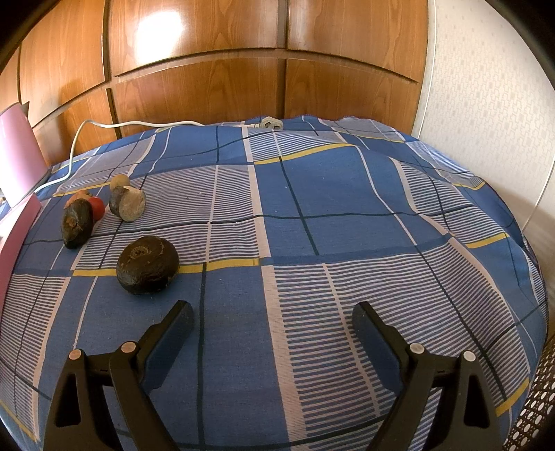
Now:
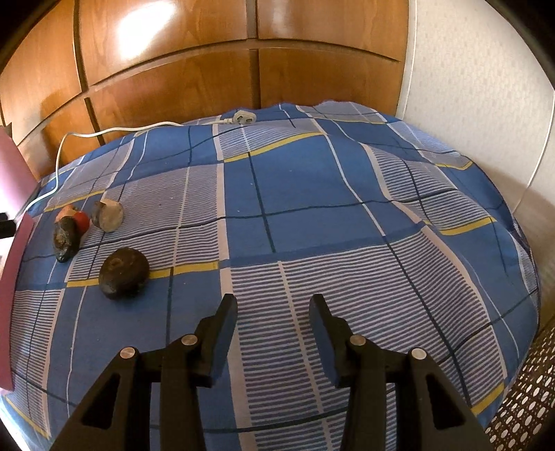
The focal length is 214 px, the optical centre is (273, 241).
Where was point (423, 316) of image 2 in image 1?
[455, 320]
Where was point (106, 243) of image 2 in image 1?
[123, 233]
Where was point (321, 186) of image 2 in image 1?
[353, 195]
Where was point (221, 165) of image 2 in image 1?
[252, 166]
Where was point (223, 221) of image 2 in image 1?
[260, 219]
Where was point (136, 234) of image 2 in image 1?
[161, 226]
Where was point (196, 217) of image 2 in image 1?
[230, 214]
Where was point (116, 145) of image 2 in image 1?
[135, 139]
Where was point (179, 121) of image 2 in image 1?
[203, 123]
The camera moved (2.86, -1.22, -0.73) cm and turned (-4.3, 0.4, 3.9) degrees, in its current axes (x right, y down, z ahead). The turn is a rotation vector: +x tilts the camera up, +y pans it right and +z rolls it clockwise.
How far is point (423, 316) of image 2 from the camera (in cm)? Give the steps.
Match in image 1: (455, 320)
Lens distortion: too large to triangulate
Depth by eye ~ 11.2 cm
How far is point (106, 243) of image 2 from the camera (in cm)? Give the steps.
Match in image 1: (123, 233)
Lens distortion: too large to triangulate
Depth by eye ~ 16.2 cm
